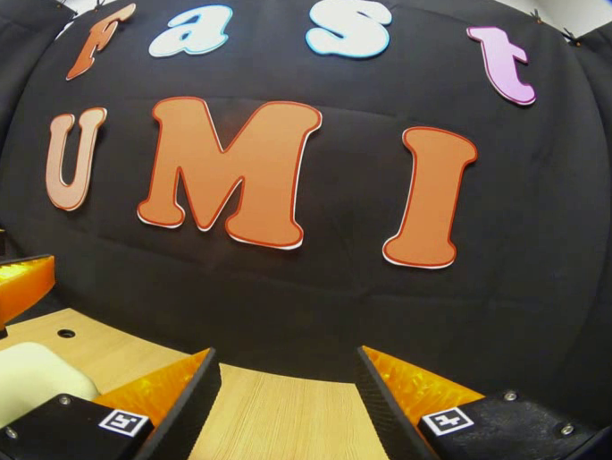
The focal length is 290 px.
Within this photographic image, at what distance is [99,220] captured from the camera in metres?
0.544

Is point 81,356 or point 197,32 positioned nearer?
point 81,356

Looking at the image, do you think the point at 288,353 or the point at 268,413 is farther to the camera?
the point at 288,353

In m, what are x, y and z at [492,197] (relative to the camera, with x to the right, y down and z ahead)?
(0.384, -0.073, 0.494)

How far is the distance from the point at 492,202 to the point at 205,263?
0.600m

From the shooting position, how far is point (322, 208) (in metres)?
0.510

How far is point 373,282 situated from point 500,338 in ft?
1.294

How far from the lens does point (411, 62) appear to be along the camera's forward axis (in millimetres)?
476

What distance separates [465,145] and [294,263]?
1.417 ft

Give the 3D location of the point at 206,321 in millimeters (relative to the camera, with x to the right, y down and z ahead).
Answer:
(-216, 231, 579)

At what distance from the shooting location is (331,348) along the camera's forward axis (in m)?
0.571

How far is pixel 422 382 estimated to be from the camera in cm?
10.1

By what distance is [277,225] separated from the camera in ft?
1.690

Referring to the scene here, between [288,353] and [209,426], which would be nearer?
[209,426]

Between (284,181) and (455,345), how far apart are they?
548mm

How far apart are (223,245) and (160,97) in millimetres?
404

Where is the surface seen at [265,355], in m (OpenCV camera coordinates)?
(-0.087, 0.324, 0.591)

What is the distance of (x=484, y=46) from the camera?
0.446m

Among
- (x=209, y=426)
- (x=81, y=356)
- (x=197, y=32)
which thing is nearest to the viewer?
(x=209, y=426)

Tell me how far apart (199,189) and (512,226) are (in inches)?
25.57

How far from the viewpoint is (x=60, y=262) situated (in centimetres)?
57.4

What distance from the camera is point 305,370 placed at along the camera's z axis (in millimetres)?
596

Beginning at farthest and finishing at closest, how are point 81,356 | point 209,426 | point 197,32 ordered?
point 197,32 → point 81,356 → point 209,426
